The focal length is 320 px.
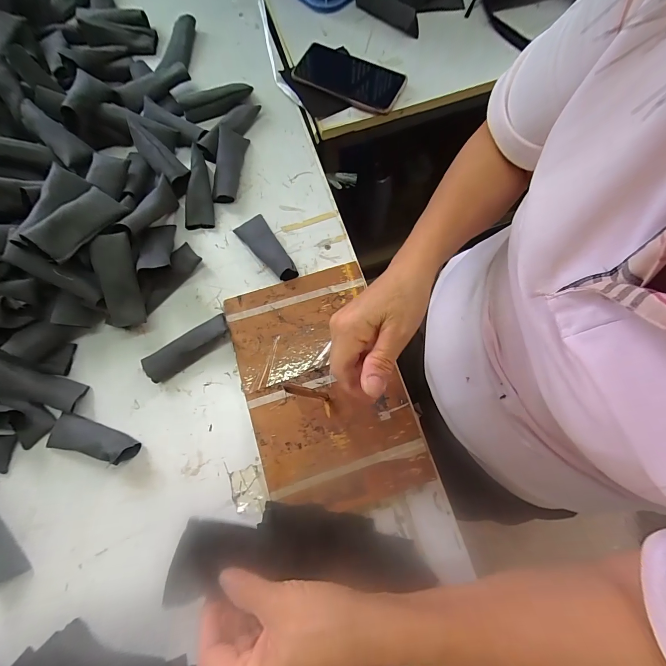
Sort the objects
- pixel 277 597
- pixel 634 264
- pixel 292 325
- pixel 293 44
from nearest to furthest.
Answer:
pixel 634 264, pixel 277 597, pixel 292 325, pixel 293 44

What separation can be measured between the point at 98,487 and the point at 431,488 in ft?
1.23

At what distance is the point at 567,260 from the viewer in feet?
0.72

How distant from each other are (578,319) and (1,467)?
59.2cm

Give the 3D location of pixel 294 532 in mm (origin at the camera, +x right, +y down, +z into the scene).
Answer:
(-40, 209, 340)

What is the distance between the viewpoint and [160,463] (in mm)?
372

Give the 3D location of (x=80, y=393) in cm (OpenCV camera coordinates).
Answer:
(-30.2, 7.2, 38.7)

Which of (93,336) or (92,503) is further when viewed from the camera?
(93,336)

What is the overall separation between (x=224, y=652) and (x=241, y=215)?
0.44 meters

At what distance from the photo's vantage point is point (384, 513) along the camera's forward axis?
35.3 cm

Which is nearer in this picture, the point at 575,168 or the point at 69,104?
the point at 575,168

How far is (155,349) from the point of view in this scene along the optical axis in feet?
1.32

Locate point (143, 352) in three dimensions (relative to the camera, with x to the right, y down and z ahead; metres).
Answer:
(-0.235, 0.024, 0.402)

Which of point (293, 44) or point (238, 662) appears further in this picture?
point (293, 44)

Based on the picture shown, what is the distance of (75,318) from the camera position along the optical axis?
37.9cm

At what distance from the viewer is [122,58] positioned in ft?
1.63

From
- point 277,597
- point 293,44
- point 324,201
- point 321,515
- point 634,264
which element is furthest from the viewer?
point 293,44

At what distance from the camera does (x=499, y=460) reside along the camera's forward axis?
14.11 inches

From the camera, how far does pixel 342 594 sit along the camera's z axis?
0.21 metres

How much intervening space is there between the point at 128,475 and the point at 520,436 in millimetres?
426

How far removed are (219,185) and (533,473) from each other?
1.715ft

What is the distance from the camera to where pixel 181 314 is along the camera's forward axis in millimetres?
413

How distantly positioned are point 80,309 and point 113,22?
467 millimetres
